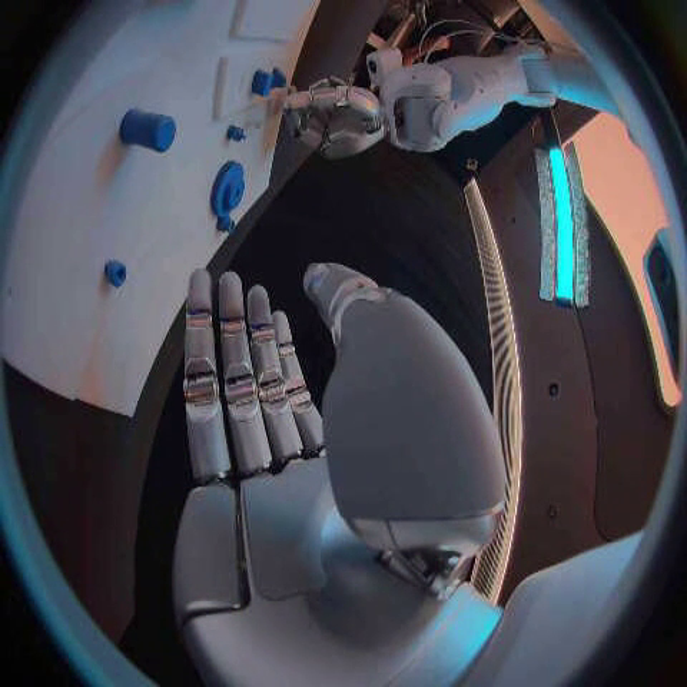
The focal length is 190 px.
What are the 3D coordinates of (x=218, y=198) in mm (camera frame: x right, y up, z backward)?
(-141, 137, -175)

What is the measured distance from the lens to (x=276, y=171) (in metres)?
0.351

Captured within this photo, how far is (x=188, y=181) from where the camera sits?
12.5 centimetres

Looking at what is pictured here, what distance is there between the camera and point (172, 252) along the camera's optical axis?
148 millimetres

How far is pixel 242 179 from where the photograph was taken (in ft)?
0.655

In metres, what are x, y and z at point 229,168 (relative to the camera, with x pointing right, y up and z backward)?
(-0.130, 0.168, -0.172)

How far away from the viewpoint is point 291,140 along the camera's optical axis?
0.318 meters

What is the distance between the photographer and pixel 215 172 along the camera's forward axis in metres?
0.158

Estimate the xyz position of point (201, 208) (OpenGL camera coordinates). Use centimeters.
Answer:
(-15.6, 12.3, -16.5)

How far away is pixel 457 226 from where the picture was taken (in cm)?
181.0

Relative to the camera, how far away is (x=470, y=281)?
166.1cm

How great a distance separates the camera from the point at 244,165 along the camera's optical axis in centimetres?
20.7
